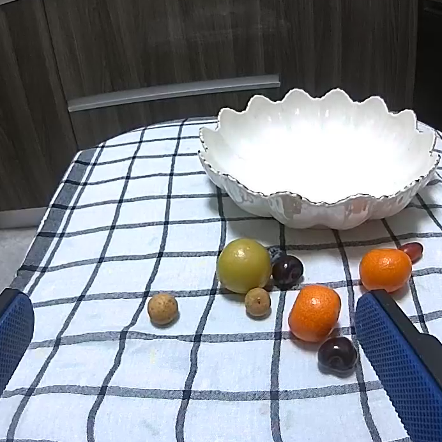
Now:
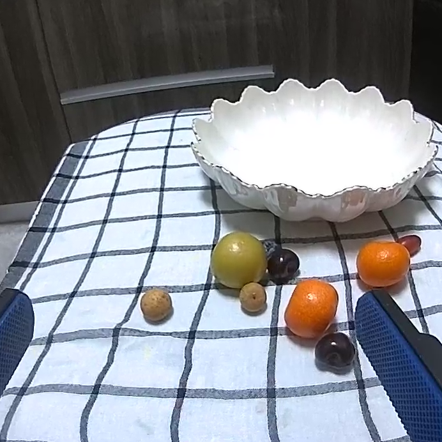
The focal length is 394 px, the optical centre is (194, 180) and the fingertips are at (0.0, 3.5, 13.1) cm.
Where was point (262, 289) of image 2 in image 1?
[266, 294]
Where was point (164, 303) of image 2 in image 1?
[170, 307]
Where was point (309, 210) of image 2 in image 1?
[313, 218]
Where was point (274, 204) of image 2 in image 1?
[280, 212]
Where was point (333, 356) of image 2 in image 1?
[335, 359]
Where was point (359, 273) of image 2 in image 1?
[362, 279]
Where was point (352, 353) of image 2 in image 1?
[354, 357]
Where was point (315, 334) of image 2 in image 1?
[318, 338]
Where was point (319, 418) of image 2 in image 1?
[320, 419]
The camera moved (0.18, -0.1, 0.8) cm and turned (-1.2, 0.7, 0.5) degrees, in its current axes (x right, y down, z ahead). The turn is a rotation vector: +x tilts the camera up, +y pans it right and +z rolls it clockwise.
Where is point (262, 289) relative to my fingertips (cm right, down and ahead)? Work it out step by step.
Match in image 1: (266, 294)
Lens distortion: small
Corrected for the turn = (266, 294) rotated by (1.2, -0.7, -0.5) degrees = (262, 284)
Disparity in y = 284 - 289 = -5 px, too small to triangulate
Depth by eye ≈ 29.9 cm
Right of the camera ≈ 5.4 cm
Down from the camera ≈ 8.6 cm
From the fingertips = (right, down, depth) - fingertips = (5.4, 8.6, 29.9) - (0.0, 3.5, 13.1) = (5.4, 5.1, 16.8) cm
Is that point where the fingertips would close? no
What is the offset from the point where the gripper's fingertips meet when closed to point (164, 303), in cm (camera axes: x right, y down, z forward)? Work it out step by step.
Match in image 1: (170, 307)
Lens distortion: small
Corrected for the turn = (170, 307) rotated by (1.2, -0.7, -0.5) degrees = (166, 298)
Disparity in y = 298 - 303 = -5 px, too small to triangulate
Depth by eye ≈ 29.9 cm
Right of the camera ≈ -2.3 cm
Down from the camera ≈ 9.7 cm
From the fingertips = (right, down, depth) - fingertips = (-2.3, 9.7, 29.9) - (0.0, 3.5, 13.1) = (-2.3, 6.2, 16.8) cm
Is that point where the fingertips would close? no
